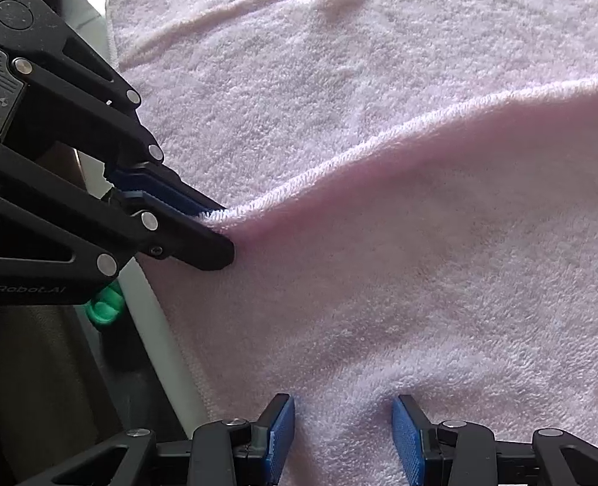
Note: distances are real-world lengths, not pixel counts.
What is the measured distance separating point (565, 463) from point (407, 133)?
0.503ft

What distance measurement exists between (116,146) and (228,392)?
0.110 meters

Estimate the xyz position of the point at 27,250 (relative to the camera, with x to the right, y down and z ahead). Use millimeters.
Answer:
(-88, -1, 122)

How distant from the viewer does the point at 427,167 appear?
0.602ft

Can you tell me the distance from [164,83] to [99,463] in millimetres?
199

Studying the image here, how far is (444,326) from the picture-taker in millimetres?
162

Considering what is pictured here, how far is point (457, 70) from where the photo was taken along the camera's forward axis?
0.201 m

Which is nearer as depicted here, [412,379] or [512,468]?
[512,468]

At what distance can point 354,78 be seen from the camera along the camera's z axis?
20.6 centimetres

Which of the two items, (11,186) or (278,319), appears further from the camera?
(278,319)

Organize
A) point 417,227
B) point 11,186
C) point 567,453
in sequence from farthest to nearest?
point 417,227 → point 11,186 → point 567,453

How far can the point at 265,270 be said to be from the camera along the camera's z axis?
17.8cm

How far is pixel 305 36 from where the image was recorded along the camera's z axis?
0.718ft

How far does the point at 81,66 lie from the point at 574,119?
9.11 inches

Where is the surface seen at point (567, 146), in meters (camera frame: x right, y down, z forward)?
(0.126, -0.051, 0.179)

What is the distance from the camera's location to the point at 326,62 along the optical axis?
210 mm

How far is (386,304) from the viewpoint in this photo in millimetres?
168

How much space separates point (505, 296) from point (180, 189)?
14.0 centimetres

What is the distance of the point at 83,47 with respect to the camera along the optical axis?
6.61 inches

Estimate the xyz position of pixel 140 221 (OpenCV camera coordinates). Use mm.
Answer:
(-58, -9, 153)

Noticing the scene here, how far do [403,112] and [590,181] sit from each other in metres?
0.095

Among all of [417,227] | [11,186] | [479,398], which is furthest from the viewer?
[417,227]

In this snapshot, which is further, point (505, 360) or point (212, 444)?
point (505, 360)
